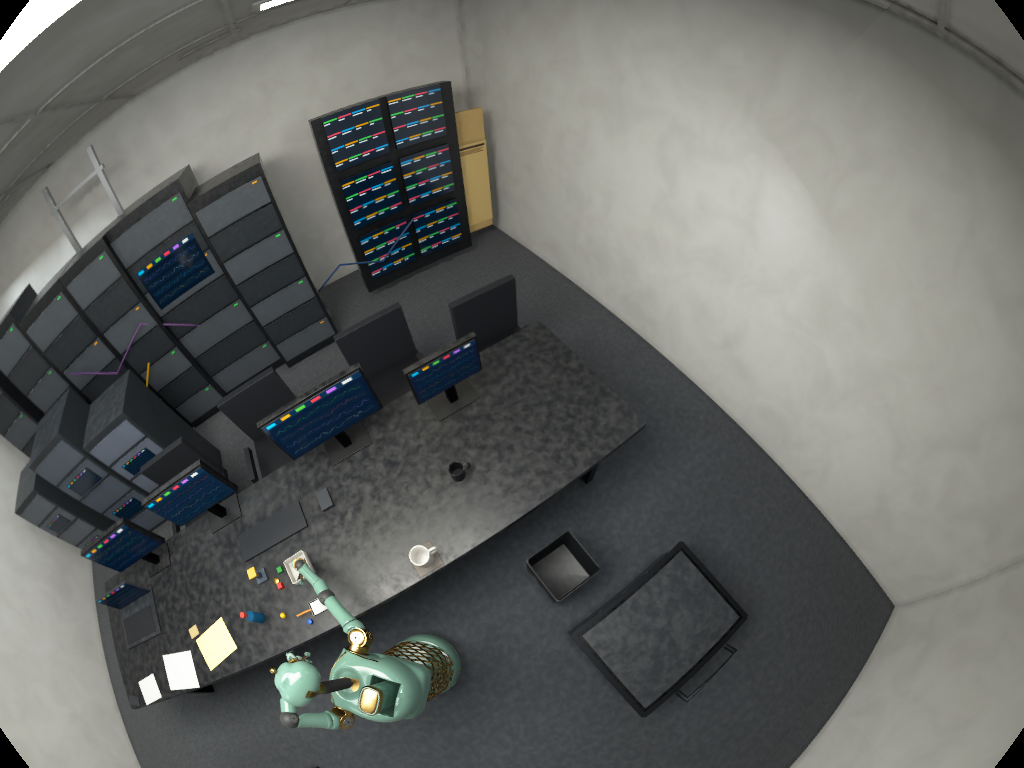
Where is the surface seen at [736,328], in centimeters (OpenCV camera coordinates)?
(156.8, -38.8, 225.2)

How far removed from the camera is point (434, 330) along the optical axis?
3384mm

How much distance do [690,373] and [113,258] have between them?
471.8 centimetres

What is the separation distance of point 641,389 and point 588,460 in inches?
52.97

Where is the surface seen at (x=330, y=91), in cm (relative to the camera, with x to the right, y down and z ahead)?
(-172.4, -277.8, 245.9)

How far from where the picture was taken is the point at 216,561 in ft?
4.74

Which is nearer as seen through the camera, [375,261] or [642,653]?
[642,653]

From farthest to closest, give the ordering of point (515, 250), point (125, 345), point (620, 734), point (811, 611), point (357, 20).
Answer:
point (515, 250) > point (357, 20) > point (125, 345) > point (811, 611) > point (620, 734)

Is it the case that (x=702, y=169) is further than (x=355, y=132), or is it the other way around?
(x=355, y=132)

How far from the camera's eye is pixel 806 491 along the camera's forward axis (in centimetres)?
219.6

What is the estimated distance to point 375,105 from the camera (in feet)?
7.32

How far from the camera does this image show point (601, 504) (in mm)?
2361

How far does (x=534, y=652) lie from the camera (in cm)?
181.5

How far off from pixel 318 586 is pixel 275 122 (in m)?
3.73

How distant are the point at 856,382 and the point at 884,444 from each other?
47.2 cm

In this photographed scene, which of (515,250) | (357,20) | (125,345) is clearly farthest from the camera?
(515,250)

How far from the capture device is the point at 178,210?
67.29 inches

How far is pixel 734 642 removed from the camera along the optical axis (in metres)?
1.69

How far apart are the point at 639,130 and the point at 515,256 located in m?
2.19

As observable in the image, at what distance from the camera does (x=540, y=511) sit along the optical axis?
2360 mm

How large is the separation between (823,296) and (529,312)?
8.211 feet

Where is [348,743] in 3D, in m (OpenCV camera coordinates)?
(-1.035, 2.275, 1.393)

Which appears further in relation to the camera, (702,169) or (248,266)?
(248,266)
